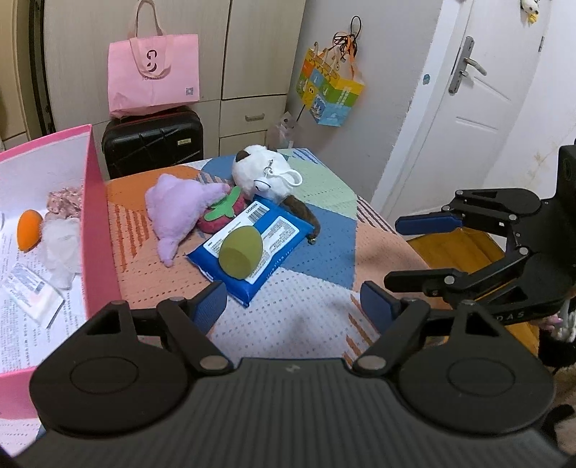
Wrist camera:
<question>From the camera's viewpoint, is pixel <280, 283> closer in than pixel <416, 164>?</question>
<answer>yes</answer>
<question>Estimate the distance between the camera and pixel <478, 178>. Round it.</question>
<answer>124 cm</answer>
<question>Determine whether pixel <436, 92> is positioned farther from the camera than pixel <368, 117>.</question>
<answer>no</answer>
<question>Okay, pixel <429, 114> versus pixel <245, 160>: which one's closer to the camera?</question>
<answer>pixel <245, 160></answer>
<question>distance from pixel <478, 178> to pixel <245, 160>? Round it.</question>
<answer>146 cm</answer>
<question>Between pixel <280, 283> and pixel <416, 164>, how far is it? Round it.</question>
<answer>83 cm</answer>
